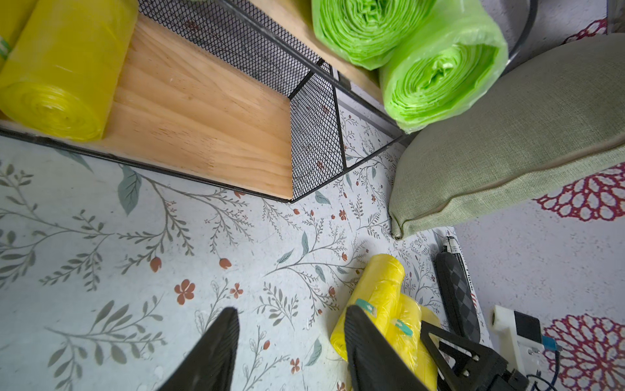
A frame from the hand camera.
[request] Moving forward 0.15 metres along where it's aimed, does the hand stay short of the yellow roll at pixel [57, 75]? (yes/no)
[reply] no
[request] How far left/right must the TCP travel to sit in line with the yellow roll at pixel [57, 75]?
[reply] 0.139 metres to the left
[request] vertical offset, wrist-cam image, gripper line to the yellow roll at pixel [57, 75]
[reply] 0.089 metres up
